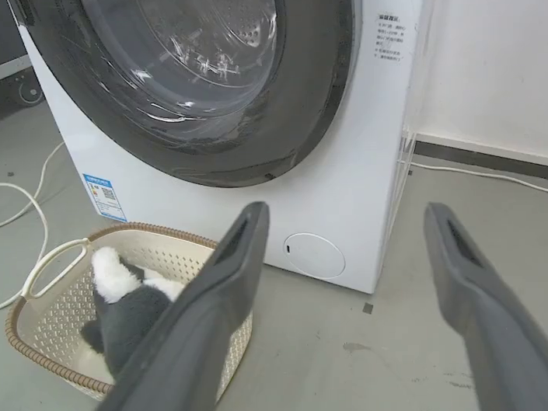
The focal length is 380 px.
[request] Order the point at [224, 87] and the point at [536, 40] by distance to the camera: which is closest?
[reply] point at [224, 87]
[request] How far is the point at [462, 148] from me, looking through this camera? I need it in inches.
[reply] 38.2
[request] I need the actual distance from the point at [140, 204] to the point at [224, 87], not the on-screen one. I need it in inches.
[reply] 13.1
